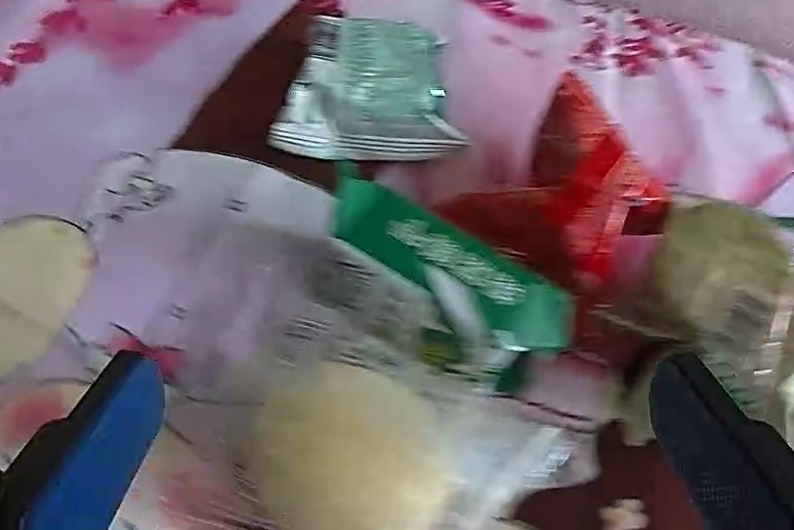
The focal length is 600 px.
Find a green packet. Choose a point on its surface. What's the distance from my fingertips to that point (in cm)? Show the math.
Where the fingertips would meet: pixel (401, 345), depth ≈ 13.1 cm
Green packet: pixel (500, 312), depth ≈ 16.2 cm
Ahead = object depth - fingertip depth = 16.2 - 13.1 = 3.1 cm
Right of the fingertips ≈ 2.7 cm
Down from the fingertips ≈ -0.1 cm
Total distance = √(ahead² + right² + down²) = √(3.1² + 2.7² + (-0.1)²) = 4.1 cm
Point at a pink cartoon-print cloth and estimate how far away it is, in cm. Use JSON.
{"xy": [44, 105], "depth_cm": 22.7}
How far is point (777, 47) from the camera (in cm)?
33.2
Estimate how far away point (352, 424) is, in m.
0.14
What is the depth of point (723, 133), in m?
0.27
